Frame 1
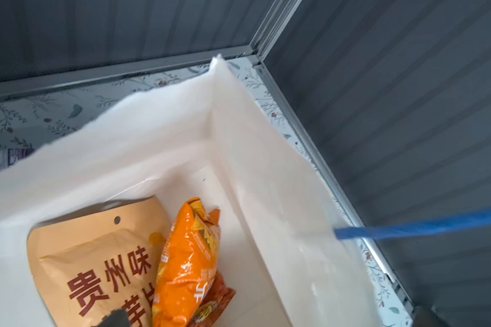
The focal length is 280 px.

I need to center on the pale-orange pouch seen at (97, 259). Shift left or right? left
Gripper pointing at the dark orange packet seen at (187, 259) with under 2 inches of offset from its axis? no
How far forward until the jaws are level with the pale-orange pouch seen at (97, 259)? 4.8 inches
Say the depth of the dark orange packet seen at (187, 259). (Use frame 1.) 10.1 inches
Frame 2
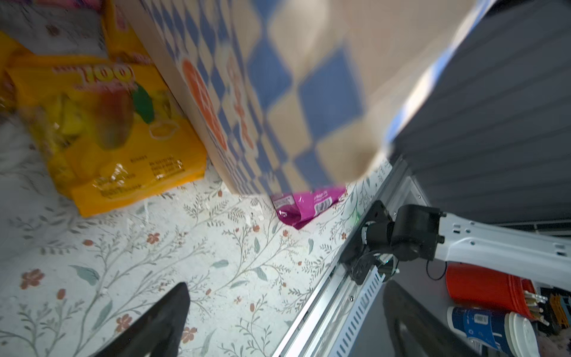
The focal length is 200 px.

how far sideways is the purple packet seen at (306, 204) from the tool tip 1.4 inches to the right
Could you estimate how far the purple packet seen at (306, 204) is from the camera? 12.7 inches
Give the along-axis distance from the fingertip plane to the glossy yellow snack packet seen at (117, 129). 5.7 inches
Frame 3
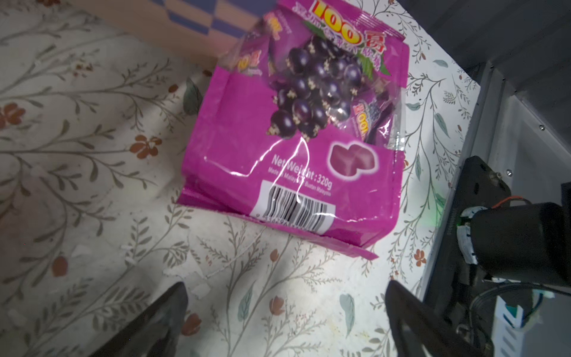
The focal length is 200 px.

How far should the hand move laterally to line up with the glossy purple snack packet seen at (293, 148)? 0.2 inches to the right
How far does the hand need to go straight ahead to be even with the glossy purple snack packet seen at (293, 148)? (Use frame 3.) 1.6 inches
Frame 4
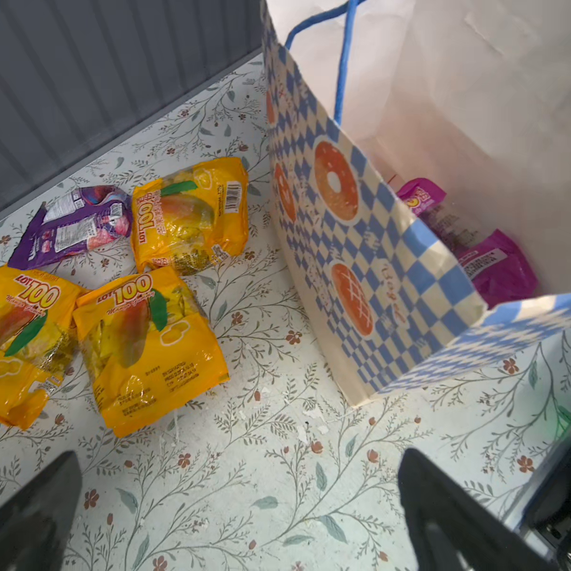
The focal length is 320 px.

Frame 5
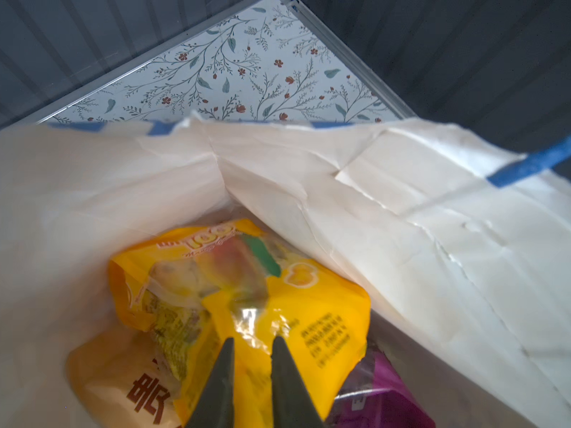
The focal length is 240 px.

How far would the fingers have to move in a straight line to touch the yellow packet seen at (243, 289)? 1.6 inches
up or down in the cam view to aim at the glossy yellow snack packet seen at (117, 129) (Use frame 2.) up
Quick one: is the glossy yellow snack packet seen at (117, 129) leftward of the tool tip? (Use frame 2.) yes
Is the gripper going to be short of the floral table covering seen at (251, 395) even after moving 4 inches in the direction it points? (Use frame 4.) yes
